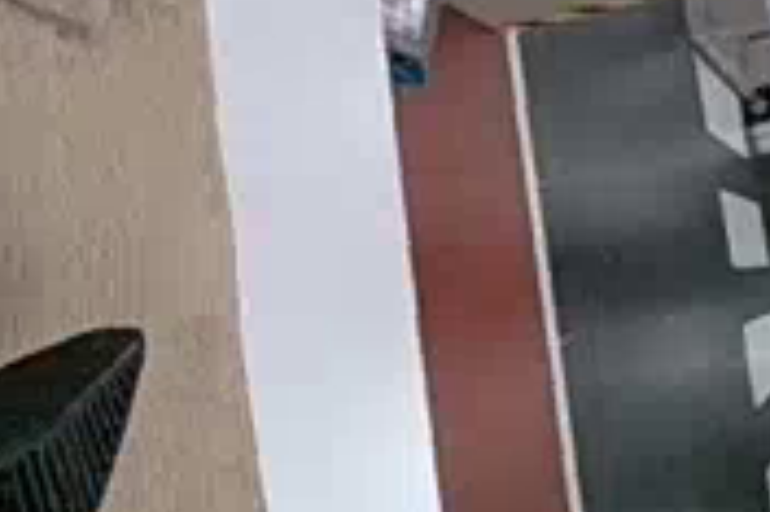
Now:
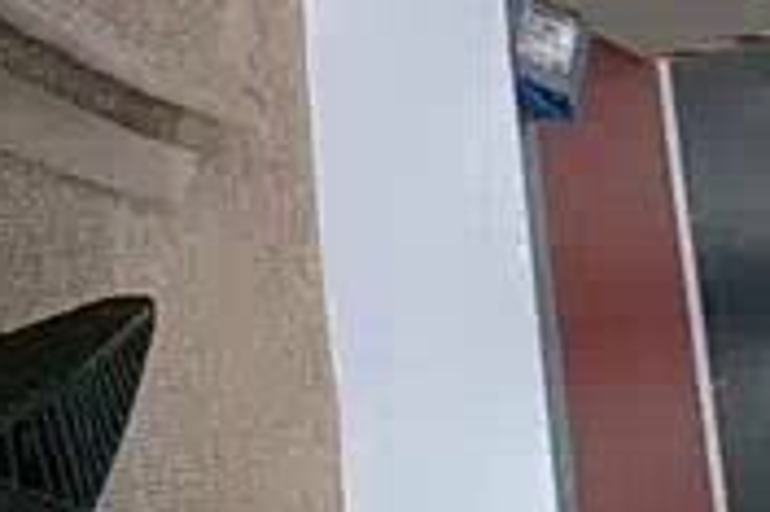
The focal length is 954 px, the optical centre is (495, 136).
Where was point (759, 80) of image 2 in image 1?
[602, 54]
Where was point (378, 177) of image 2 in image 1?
[262, 48]
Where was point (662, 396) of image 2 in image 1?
[513, 353]
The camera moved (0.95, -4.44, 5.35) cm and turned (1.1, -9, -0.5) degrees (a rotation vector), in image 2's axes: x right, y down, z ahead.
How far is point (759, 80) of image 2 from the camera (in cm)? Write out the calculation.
Match in image 1: (602, 54)
Lens distortion: small
Without the rotation = (602, 54) rotated by (-1.1, 9, 0.5) degrees = (758, 72)
Shift in y = 72 - 80 = -8 px, too small to triangulate
Depth by eye ≈ 427.8 cm
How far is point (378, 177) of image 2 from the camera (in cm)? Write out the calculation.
Match in image 1: (262, 48)
Lens distortion: small
Without the rotation = (262, 48) rotated by (-1.1, 9, 0.5) degrees = (417, 67)
Shift in y = 67 - 177 = -110 px
Pixels from centre = 67 - 136 = -69 px
Depth = (focal length · move down - pixels from centre · move ahead) / shift = (954 · (-4.44) - (-69) · 5.35) / (-110) = (-4235.76 - (-369.15)) / (-110) = -3866.61 / (-110) = 35.2 cm
